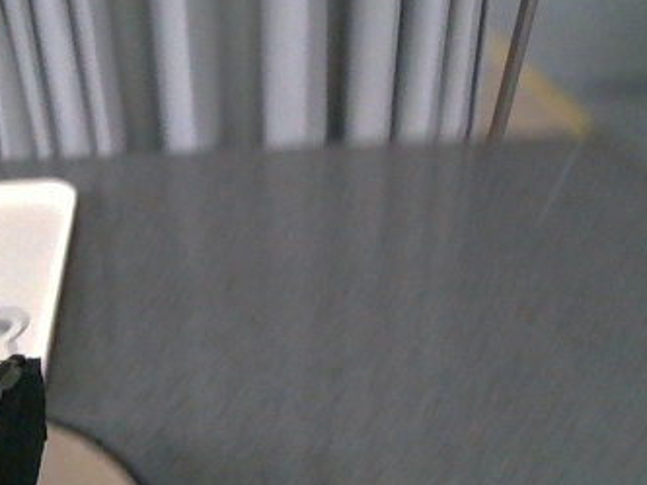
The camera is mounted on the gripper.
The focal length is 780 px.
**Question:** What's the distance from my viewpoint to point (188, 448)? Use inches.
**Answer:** That's 16.5 in.

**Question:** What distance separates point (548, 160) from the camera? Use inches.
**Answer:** It's 30.1 in away.

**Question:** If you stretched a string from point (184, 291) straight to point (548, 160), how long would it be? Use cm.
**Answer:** Roughly 40.2 cm.

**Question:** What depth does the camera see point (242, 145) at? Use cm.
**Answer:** The camera is 75.7 cm from point (242, 145).

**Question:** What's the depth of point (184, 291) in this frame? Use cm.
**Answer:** That's 54.5 cm.

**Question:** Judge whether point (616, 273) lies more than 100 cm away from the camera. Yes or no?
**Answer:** No

